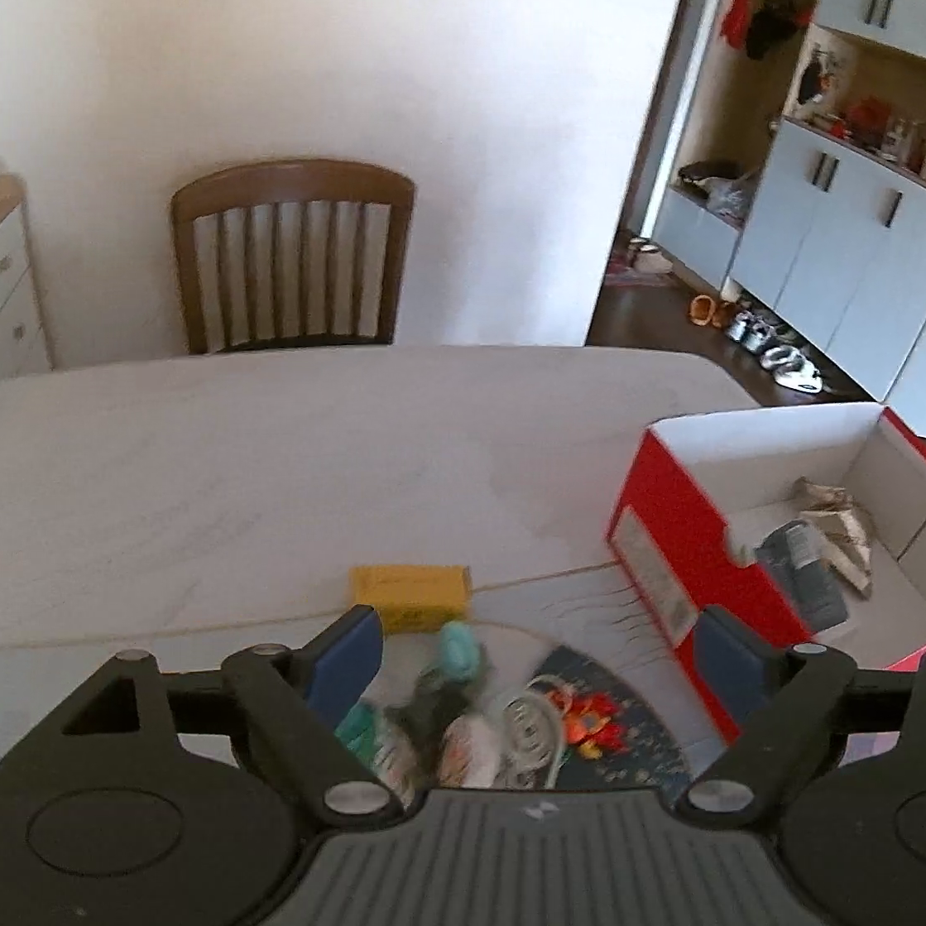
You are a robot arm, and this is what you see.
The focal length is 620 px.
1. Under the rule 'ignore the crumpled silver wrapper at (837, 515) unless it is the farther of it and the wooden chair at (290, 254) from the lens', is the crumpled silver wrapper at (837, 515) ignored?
Yes.
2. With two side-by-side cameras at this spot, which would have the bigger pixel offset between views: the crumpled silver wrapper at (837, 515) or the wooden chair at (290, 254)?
The crumpled silver wrapper.
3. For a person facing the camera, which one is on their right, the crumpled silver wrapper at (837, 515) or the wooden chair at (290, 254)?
The wooden chair.
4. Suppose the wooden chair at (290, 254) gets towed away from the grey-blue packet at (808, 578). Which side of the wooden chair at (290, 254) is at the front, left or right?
Left.
